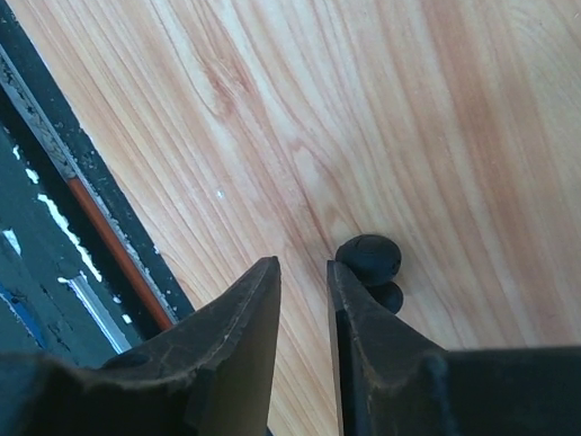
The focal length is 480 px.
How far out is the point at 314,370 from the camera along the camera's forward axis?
0.609ft

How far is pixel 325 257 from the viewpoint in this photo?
6.30 inches

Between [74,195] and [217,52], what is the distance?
0.096 m

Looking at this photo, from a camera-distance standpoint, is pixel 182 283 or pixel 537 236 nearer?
pixel 537 236

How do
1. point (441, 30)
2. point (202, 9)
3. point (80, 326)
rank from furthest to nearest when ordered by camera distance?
point (80, 326) > point (202, 9) > point (441, 30)

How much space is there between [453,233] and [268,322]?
6.1 centimetres

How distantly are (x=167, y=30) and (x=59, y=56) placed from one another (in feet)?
0.148

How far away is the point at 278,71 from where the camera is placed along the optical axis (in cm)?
13.7

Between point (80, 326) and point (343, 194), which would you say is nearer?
point (343, 194)

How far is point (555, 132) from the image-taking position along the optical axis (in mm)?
115

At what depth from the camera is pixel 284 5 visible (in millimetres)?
129

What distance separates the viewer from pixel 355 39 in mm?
125

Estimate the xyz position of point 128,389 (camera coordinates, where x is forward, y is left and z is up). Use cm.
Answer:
(4.5, 1.5, -1.6)

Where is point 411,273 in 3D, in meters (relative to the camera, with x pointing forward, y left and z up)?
(0.150, -0.038, -0.017)

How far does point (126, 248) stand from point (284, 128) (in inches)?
3.78

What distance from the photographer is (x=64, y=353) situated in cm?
24.3

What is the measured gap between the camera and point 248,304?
0.103 m

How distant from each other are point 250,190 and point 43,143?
0.300 ft

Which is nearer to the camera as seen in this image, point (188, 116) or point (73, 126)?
point (188, 116)

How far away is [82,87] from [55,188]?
0.173ft

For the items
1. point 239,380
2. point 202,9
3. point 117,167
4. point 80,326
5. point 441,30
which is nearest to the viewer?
point 239,380

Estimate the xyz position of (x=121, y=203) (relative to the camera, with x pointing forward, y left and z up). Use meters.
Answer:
(0.193, 0.065, 0.006)

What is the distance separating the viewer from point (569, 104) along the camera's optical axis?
112mm
